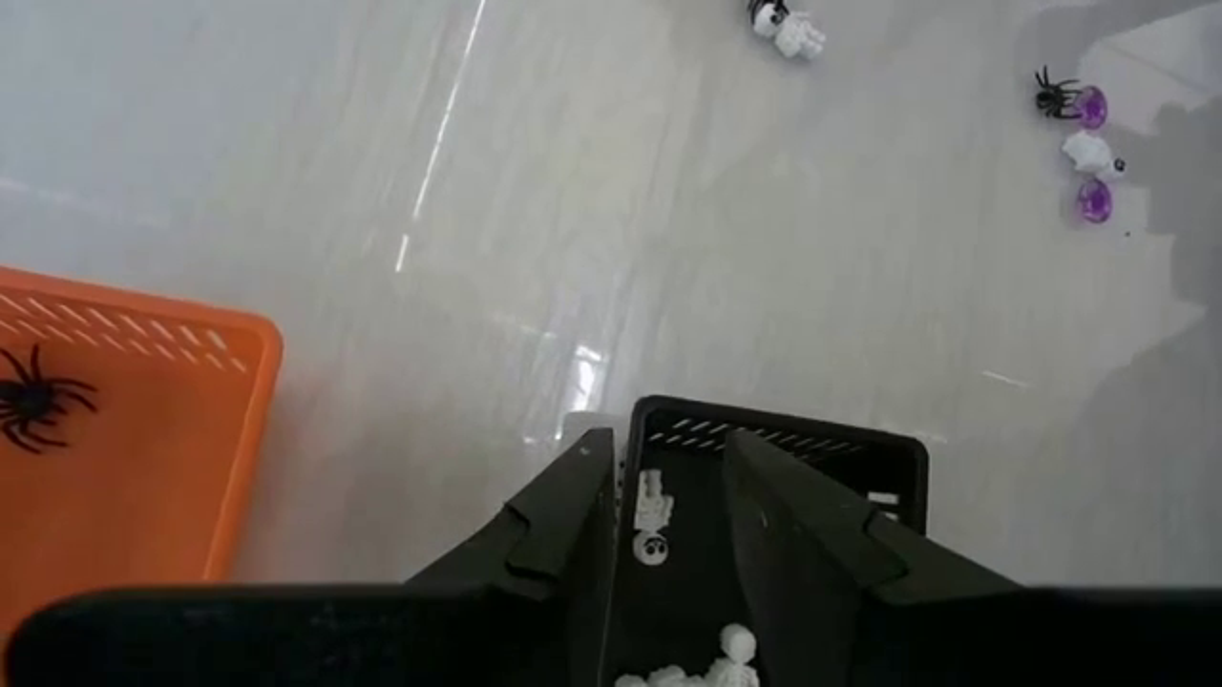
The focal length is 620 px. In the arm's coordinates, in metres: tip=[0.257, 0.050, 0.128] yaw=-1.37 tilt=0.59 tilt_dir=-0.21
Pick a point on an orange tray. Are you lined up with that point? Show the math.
Orange tray: at (121, 502)
Where the gripper would land: (553, 462)
Error right in the picture ~ -0.140 m
Error up in the picture ~ -0.013 m
Picture right, in the arm's axes = (cos(yaw), sin(yaw)) = (cos(-1.37), sin(-1.37)) = (0.199, -0.980)
Picture up, in the arm's axes = (-sin(yaw), cos(yaw)) = (0.980, 0.199)
Move = error right * picture right + error up * picture up = -0.140 * (0.199, -0.980) + (-0.013) * (0.980, 0.199) = (-0.041, 0.135) m
Target = tip + move = (0.257, 0.050) + (-0.041, 0.135) = (0.216, 0.185) m
Distance to move = sqrt((-0.041)**2 + 0.135**2) = 0.141 m
Lined up (within 0.02 m)? 0.141 >= 0.02, so no
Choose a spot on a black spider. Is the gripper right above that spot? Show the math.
Black spider: at (1054, 98)
Where the gripper would land: (553, 462)
Error right in the picture ~ 0.274 m
Error up in the picture ~ 0.198 m
Picture right, in the arm's axes = (cos(yaw), sin(yaw)) = (cos(-1.37), sin(-1.37)) = (0.199, -0.980)
Picture up, in the arm's axes = (-sin(yaw), cos(yaw)) = (0.980, 0.199)
Move = error right * picture right + error up * picture up = 0.274 * (0.199, -0.980) + 0.198 * (0.980, 0.199) = (0.249, -0.229) m
Target = tip + move = (0.257, 0.050) + (0.249, -0.229) = (0.506, -0.179) m
Distance to move = sqrt(0.249**2 + (-0.229)**2) = 0.338 m
Lined up (within 0.02 m)? 0.338 >= 0.02, so no
